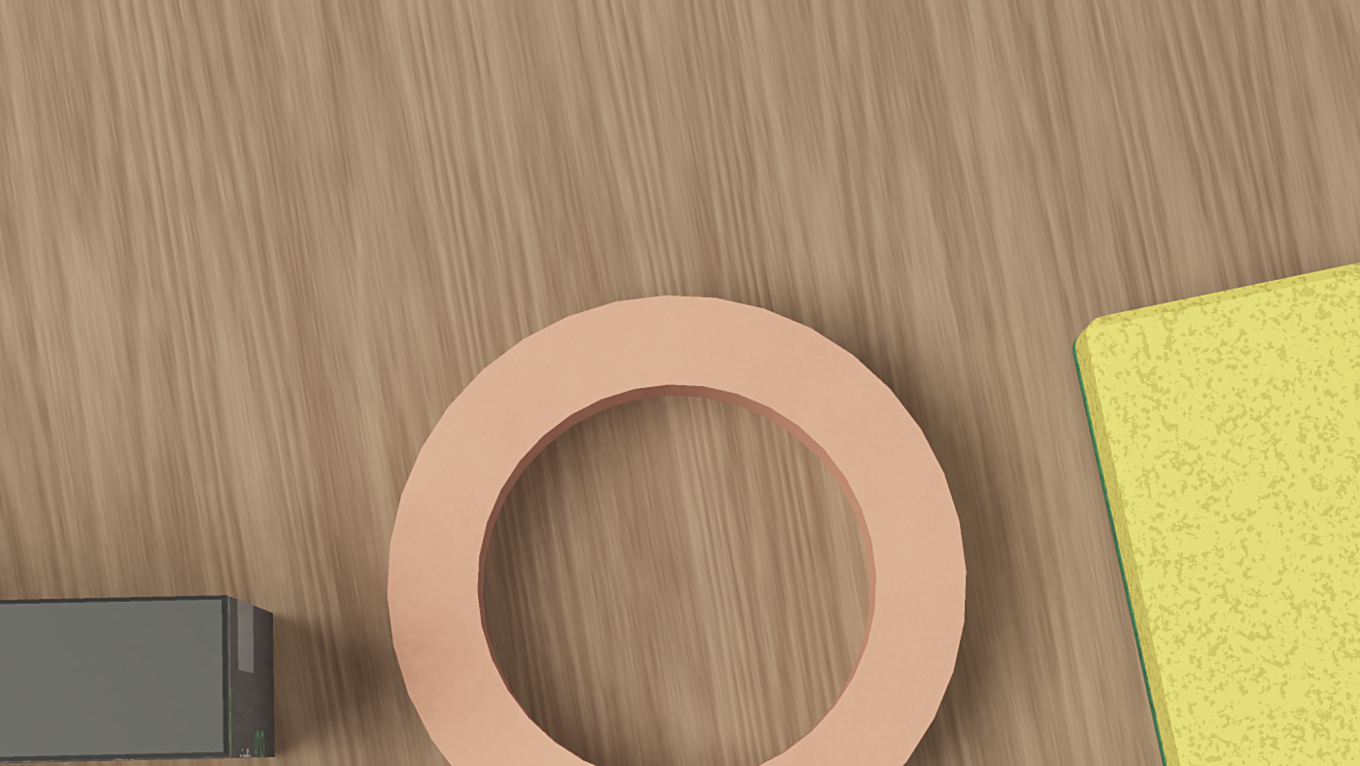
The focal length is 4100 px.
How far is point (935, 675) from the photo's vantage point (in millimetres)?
778

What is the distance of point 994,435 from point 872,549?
4.2 centimetres

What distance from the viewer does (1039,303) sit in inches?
31.85

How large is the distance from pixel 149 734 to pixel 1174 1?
25.5cm

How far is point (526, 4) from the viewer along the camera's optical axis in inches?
32.05

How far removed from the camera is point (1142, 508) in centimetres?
77.4

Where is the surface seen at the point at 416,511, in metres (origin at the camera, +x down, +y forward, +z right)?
(0.025, 0.781, -0.050)

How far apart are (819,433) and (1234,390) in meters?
0.079

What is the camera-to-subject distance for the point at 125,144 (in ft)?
2.662

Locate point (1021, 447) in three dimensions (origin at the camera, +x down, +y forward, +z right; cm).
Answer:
(1.3, 80.6, 6.7)

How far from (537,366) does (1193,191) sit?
136 mm

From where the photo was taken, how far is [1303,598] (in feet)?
2.536

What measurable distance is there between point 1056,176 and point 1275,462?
0.251 ft

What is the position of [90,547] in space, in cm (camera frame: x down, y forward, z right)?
(3.2, 80.4, -11.6)

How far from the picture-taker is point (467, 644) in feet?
2.554

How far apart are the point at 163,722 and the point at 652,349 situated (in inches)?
5.02

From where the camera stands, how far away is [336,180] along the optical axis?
2.660 feet

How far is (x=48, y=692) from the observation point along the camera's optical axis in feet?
2.346
